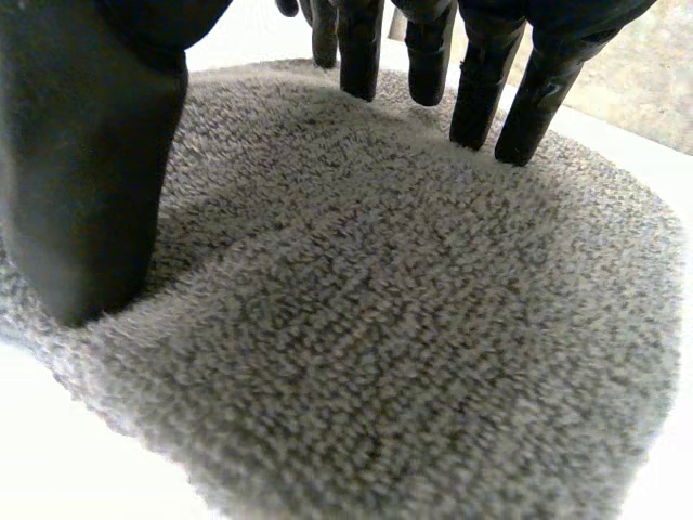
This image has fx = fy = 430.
Input: Tell me how far it is between the point at x=676, y=178 and the point at x=676, y=43.
a) 23 centimetres
b) 10 centimetres
c) 15 centimetres
Output: a
Input: How far does the camera sit from the point at x=592, y=68?
a) 124 centimetres
b) 62 centimetres
c) 250 centimetres
d) 505 centimetres
Output: b
Input: farther from camera: the point at x=676, y=178 than the point at x=587, y=105?
a) Yes
b) No
Output: b
Input: the camera and the point at x=642, y=145 less than 35 centimetres apart?
a) No
b) Yes
Output: a
Input: What's the as-the-crow-flies distance from the point at x=587, y=105 to the point at x=642, y=145?
a) 13 centimetres
b) 4 centimetres
c) 7 centimetres
Output: a
Input: How far into the scene is the point at x=676, y=43, counting from the camera?
a) 27 centimetres
b) 54 centimetres
Output: b
